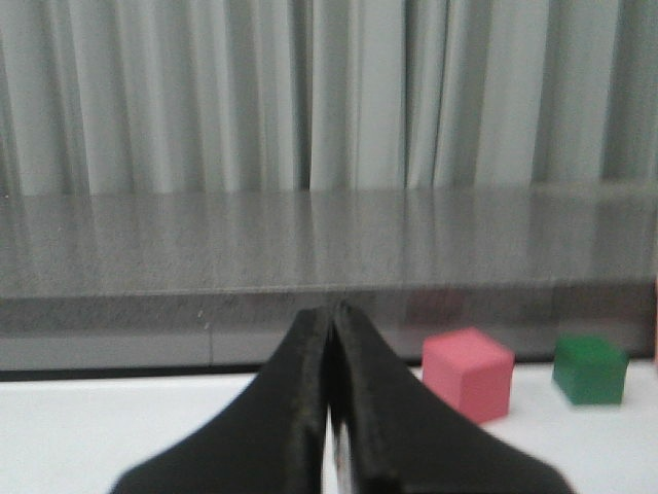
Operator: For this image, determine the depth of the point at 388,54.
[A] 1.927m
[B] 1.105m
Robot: [B] 1.105m
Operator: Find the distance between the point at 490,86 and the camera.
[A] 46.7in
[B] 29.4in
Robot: [A] 46.7in
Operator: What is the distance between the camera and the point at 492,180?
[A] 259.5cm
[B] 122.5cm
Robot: [B] 122.5cm
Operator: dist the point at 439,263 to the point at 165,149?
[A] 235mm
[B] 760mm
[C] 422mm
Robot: [B] 760mm
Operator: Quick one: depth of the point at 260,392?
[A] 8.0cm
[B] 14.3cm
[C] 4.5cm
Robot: [A] 8.0cm
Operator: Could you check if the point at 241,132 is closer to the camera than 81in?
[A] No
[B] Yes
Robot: [B] Yes
